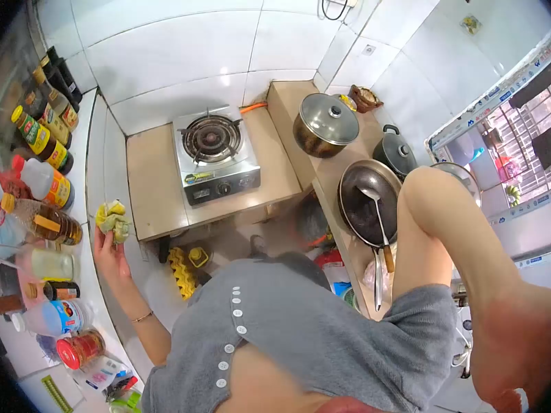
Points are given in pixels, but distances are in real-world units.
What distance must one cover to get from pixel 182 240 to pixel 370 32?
4.233 ft

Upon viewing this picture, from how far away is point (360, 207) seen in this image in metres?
0.712

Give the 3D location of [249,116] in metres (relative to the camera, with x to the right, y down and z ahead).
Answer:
(-0.131, -0.441, 0.967)

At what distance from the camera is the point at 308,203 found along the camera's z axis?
44.59 inches

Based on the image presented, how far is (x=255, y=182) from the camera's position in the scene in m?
0.804

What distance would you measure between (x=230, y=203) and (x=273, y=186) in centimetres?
19.0

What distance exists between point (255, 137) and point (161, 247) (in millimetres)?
671

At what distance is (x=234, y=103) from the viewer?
88.5 cm

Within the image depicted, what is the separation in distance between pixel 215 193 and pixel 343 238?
485 millimetres

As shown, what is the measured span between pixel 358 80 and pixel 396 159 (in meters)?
0.427

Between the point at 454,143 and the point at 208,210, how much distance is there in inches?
53.17

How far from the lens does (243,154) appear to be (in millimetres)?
777

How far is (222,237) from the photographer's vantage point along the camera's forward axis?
4.267 ft

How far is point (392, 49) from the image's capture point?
0.610m

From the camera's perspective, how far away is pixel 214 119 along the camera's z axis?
30.25 inches

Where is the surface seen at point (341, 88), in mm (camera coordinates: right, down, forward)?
(311, -556, 855)

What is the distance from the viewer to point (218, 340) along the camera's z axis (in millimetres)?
196

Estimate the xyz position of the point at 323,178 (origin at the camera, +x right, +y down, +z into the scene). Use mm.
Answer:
(173, -102, 750)
